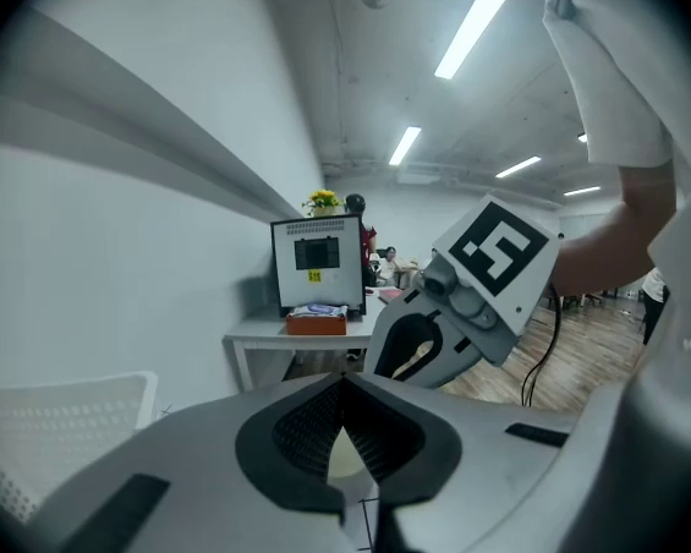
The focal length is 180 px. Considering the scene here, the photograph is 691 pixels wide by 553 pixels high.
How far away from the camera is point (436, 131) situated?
2.31 meters

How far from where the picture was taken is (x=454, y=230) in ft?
0.44

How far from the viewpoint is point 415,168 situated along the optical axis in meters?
3.41

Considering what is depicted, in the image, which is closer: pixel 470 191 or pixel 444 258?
pixel 444 258

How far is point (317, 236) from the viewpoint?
2.586 feet

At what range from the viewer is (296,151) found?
1472 mm

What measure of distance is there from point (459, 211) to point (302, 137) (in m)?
3.80

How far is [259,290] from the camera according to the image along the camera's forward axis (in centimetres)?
110.8

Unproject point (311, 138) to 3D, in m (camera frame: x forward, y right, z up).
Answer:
(2.160, -0.464, 1.888)

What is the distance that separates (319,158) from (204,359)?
3498 millimetres

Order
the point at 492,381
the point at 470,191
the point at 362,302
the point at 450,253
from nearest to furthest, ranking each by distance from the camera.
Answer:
the point at 450,253 → the point at 362,302 → the point at 492,381 → the point at 470,191

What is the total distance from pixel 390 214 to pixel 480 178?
2429 mm

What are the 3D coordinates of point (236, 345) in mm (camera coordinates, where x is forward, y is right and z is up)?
(723, -484, -309)

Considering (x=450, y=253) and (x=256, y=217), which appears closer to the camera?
(x=450, y=253)

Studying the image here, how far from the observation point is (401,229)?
12.789ft

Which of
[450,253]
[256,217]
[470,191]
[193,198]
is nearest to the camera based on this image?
[450,253]

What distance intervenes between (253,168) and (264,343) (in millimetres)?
779

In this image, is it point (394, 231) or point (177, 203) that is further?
point (394, 231)

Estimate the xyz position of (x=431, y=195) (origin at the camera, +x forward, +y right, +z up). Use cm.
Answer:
(380.6, 195.9, 186.4)

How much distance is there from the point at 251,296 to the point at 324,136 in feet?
9.19

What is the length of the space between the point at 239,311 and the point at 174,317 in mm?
404

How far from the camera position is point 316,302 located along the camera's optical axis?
2.736ft

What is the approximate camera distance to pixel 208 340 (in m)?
0.62
